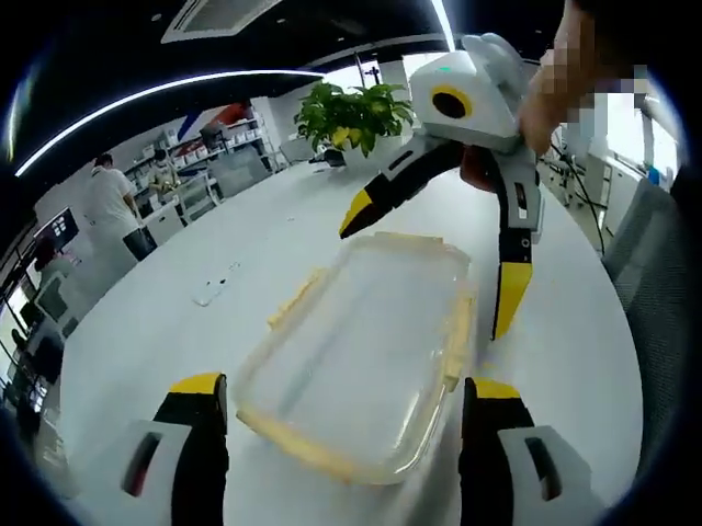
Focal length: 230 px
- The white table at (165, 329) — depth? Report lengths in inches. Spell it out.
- Ten inches.
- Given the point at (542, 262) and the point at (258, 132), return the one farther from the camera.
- The point at (258, 132).
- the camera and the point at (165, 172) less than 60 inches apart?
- No.
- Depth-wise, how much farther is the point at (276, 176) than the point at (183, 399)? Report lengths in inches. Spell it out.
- Thirty-eight inches.
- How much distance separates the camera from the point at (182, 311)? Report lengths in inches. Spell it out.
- Twelve inches.
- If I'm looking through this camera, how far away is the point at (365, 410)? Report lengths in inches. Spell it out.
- Six inches.
